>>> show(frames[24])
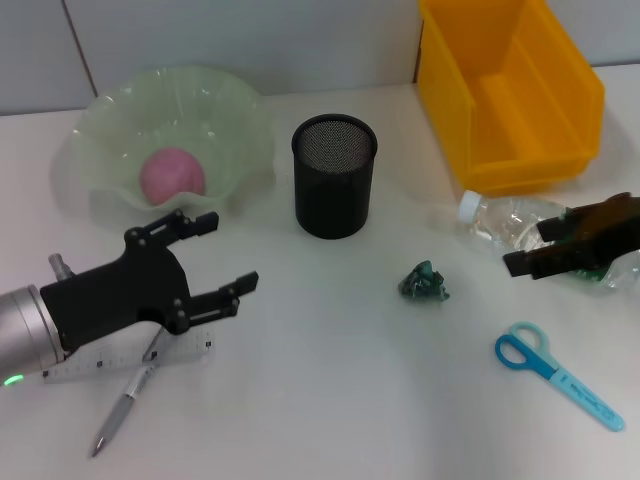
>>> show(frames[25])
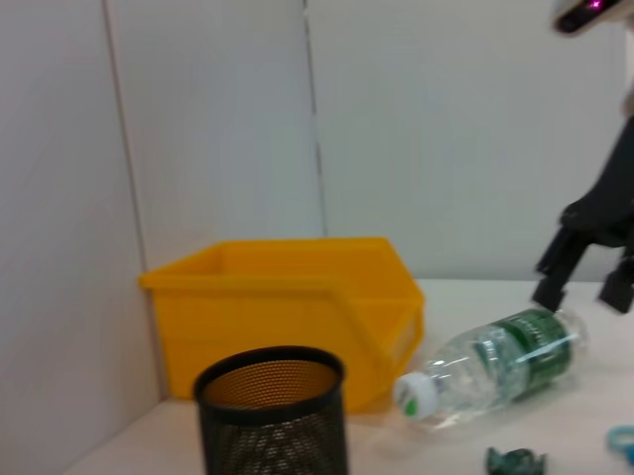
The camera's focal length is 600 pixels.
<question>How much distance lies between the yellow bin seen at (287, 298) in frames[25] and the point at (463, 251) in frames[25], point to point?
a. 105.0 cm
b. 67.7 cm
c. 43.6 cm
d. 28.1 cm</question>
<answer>c. 43.6 cm</answer>
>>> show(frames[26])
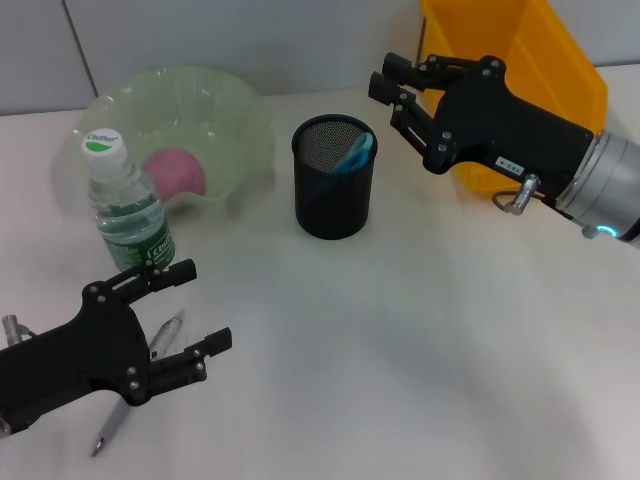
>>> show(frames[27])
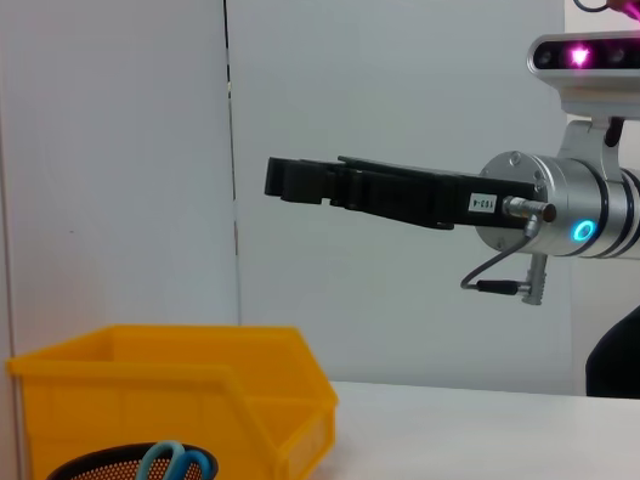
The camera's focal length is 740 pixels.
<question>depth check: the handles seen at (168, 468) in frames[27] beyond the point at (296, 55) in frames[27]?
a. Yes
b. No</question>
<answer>b. No</answer>
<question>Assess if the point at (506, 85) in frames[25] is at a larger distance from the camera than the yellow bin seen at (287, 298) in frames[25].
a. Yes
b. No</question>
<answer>a. Yes</answer>
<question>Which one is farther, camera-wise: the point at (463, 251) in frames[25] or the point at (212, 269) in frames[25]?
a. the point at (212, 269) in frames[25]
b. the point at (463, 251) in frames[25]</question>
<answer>b. the point at (463, 251) in frames[25]</answer>
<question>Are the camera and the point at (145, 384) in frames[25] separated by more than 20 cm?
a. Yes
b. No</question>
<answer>a. Yes</answer>
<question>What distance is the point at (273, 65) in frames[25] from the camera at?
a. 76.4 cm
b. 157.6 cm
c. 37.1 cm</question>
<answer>a. 76.4 cm</answer>
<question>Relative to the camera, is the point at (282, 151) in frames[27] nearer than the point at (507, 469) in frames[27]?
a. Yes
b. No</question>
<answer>b. No</answer>
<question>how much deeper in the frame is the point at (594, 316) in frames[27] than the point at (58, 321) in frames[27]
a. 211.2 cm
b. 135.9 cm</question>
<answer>a. 211.2 cm</answer>
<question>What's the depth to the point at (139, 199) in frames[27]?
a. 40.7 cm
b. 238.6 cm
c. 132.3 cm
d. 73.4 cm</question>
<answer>d. 73.4 cm</answer>
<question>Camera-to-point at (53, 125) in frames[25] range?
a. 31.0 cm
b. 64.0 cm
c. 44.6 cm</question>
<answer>c. 44.6 cm</answer>
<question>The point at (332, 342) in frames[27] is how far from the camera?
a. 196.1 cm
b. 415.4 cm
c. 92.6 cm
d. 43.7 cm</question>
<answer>c. 92.6 cm</answer>
